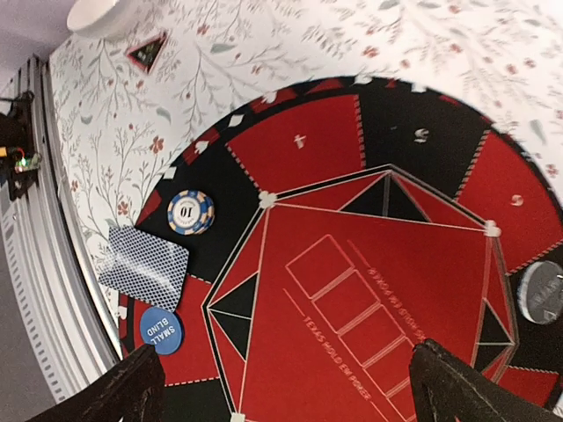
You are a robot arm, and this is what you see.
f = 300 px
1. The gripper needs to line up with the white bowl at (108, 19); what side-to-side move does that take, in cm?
left by 23.2 cm
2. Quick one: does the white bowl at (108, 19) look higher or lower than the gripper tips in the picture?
higher
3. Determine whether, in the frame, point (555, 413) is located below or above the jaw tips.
below
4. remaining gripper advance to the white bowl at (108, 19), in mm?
about 314 mm
